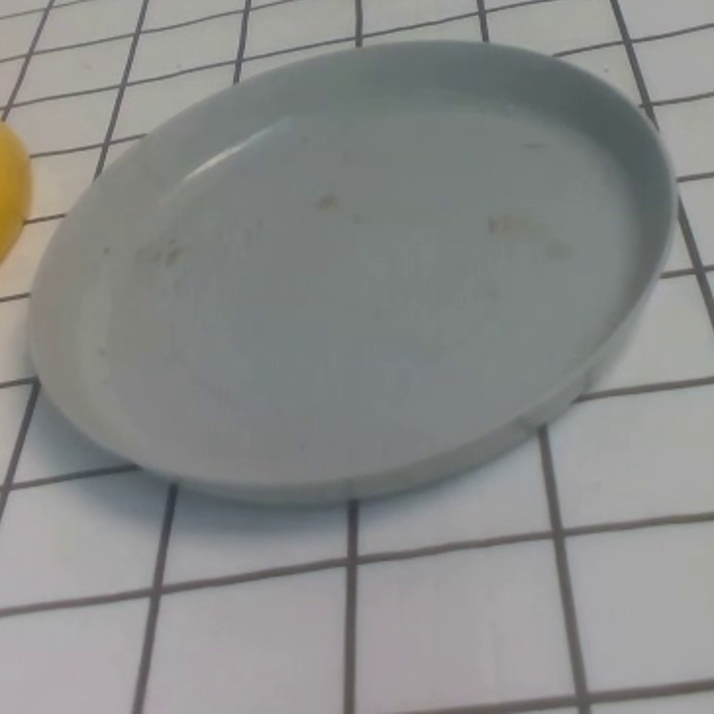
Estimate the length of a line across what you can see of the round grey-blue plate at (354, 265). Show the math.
Real size: about 18.5 cm
Opposite edges: (28, 323), (674, 227)
Size in pixels = sqrt((674 - 28)^2 + (323 - 227)^2) = 653 px
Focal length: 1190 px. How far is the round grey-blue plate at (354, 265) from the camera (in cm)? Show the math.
Depth = focal length * real size / size in pixels = 1190 * 18.5 / 653 = 33.7 cm
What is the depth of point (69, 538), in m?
0.31
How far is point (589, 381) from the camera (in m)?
0.30
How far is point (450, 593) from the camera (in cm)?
27.1
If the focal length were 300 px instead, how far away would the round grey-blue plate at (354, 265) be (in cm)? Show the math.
Depth = focal length * real size / size in pixels = 300 * 18.5 / 653 = 8.5 cm
